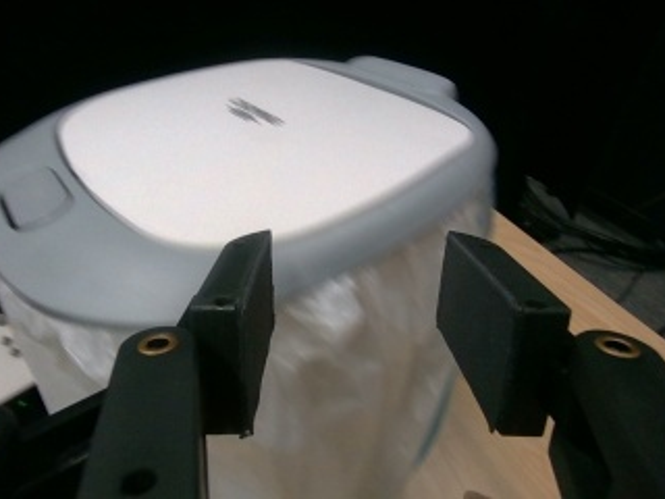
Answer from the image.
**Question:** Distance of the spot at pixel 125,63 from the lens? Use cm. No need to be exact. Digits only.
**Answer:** 97

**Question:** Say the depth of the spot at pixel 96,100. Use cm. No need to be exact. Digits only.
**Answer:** 23

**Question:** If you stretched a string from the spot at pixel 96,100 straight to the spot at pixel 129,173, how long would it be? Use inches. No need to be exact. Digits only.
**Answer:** 4

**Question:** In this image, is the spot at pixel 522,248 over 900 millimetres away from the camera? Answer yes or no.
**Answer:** No

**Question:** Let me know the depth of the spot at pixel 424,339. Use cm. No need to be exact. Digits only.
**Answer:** 18

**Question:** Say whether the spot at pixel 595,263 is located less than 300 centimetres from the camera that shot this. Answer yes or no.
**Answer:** Yes

